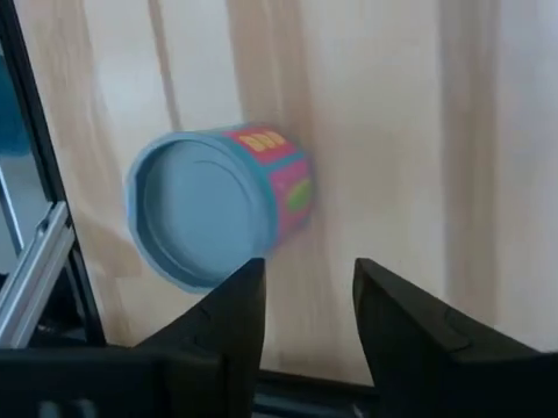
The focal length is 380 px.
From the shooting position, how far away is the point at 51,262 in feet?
0.804

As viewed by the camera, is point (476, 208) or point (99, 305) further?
point (99, 305)

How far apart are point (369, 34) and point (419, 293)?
4.60 inches

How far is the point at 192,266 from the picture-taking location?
0.156 metres

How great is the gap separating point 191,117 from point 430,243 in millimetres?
134

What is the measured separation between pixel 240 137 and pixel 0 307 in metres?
0.191

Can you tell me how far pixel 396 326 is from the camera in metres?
0.075

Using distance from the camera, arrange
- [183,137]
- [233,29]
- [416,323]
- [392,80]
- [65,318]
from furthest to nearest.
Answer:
[65,318] > [233,29] > [392,80] > [183,137] > [416,323]

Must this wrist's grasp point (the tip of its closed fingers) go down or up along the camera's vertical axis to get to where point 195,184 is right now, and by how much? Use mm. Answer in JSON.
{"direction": "up", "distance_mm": 29}

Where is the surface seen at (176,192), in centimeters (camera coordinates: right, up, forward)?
(-4.1, 0.7, 15.0)

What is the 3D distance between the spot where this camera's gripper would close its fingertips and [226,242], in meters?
0.049

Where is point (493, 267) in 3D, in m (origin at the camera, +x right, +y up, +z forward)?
(0.092, -0.025, 0.162)

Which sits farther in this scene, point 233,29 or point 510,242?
point 233,29

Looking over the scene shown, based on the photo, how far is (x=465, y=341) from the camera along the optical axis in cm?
6.1

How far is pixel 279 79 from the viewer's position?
0.176 m

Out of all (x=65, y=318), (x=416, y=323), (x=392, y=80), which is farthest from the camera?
(x=65, y=318)

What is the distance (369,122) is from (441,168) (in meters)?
0.036

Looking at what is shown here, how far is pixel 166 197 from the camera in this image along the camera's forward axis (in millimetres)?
153

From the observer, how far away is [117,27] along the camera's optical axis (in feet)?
0.664

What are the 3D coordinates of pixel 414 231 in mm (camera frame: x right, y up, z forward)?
(61, -10, 171)

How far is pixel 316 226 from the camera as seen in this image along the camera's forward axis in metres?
0.189

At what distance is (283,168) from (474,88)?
0.080 m

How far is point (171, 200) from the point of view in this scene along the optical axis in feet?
0.501

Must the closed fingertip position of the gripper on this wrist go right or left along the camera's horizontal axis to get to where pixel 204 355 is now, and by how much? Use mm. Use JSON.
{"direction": "left", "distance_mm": 21}

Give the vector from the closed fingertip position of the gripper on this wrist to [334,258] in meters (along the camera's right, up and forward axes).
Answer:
(0.018, -0.005, 0.081)

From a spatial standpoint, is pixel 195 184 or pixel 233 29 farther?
pixel 233 29

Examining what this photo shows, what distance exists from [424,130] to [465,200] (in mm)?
34
